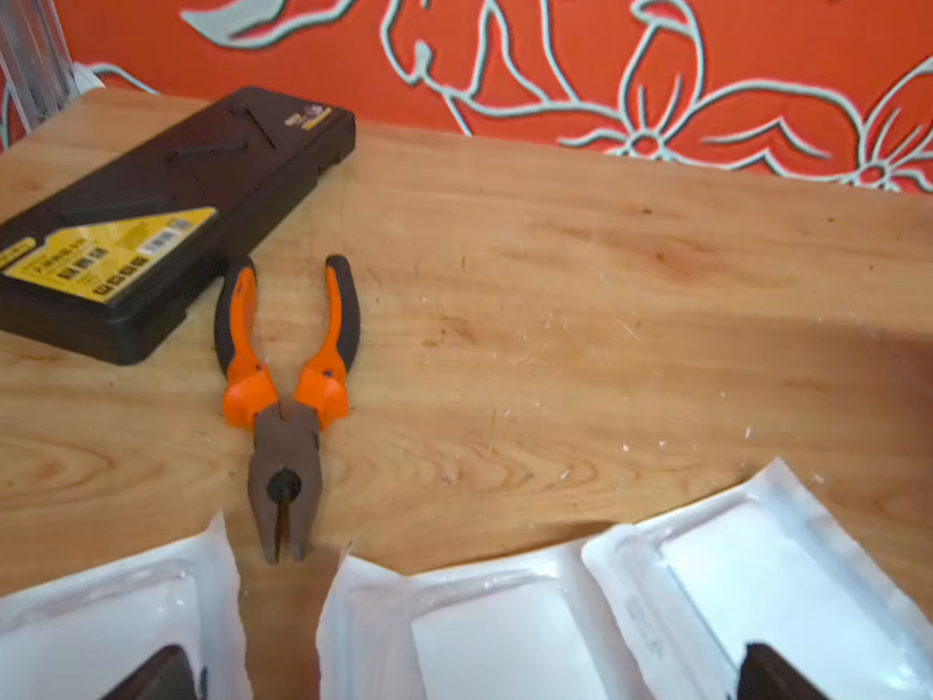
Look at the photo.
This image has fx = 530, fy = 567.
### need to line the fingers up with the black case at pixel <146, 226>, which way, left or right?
left

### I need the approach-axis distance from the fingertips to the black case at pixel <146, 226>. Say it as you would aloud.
twenty centimetres

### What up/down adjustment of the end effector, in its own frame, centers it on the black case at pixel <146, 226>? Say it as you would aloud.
three centimetres up

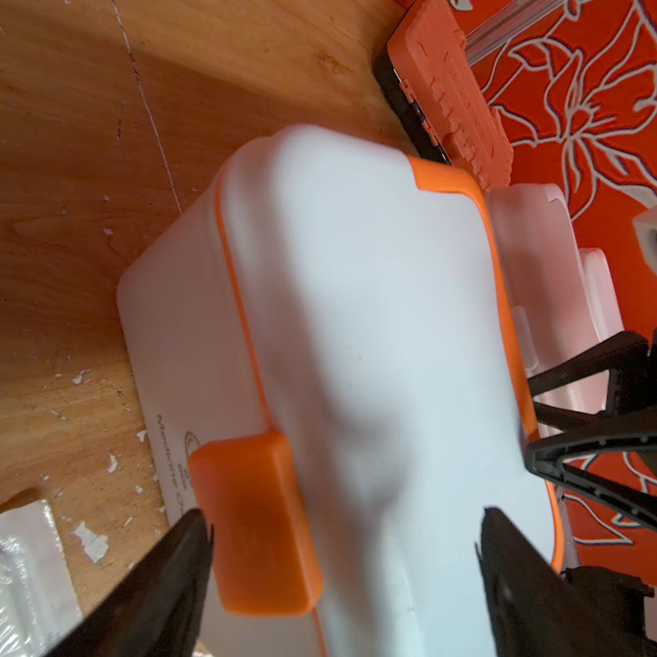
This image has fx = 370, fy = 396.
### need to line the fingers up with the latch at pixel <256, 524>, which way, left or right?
left

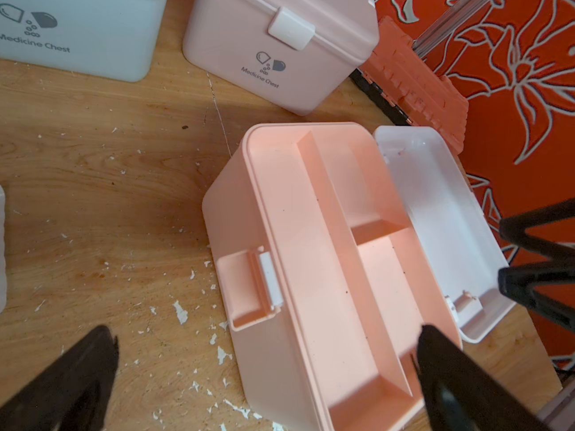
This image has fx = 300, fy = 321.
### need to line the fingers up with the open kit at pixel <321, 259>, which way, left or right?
right

